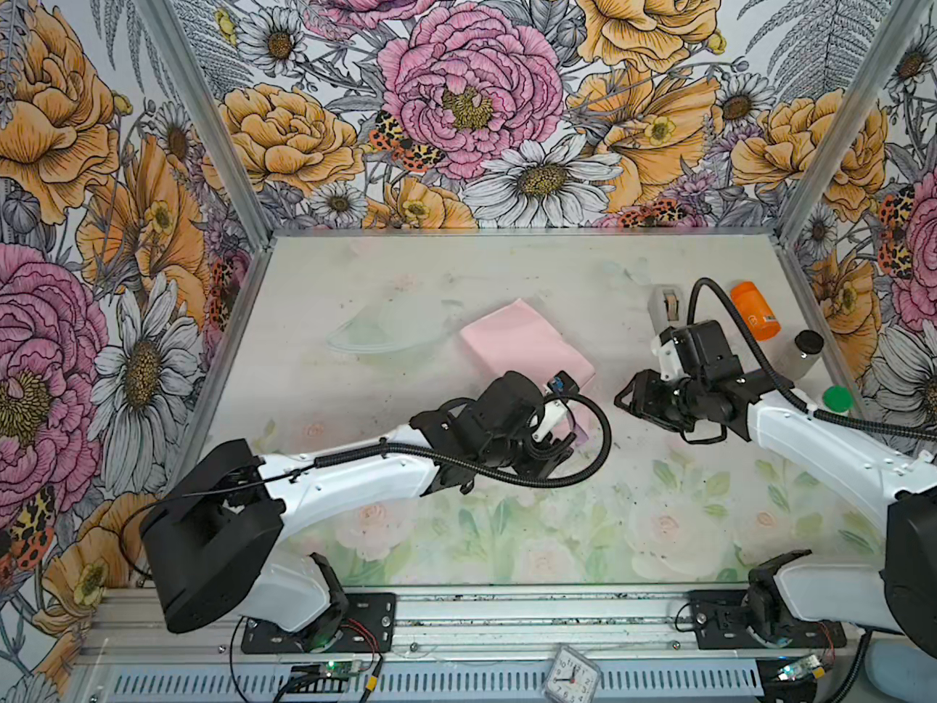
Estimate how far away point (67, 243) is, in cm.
71.8
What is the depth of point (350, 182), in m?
1.192
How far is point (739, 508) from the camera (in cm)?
86.2
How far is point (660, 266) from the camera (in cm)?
120.7
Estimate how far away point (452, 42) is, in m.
0.962
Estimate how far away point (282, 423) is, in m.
0.937
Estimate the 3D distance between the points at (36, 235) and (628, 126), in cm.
94.7
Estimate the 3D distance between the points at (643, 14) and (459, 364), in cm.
68.7
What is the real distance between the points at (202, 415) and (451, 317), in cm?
48.5
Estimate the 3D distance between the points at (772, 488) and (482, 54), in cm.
87.4
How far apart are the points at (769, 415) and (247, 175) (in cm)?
107.5
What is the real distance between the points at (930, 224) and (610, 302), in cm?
54.8
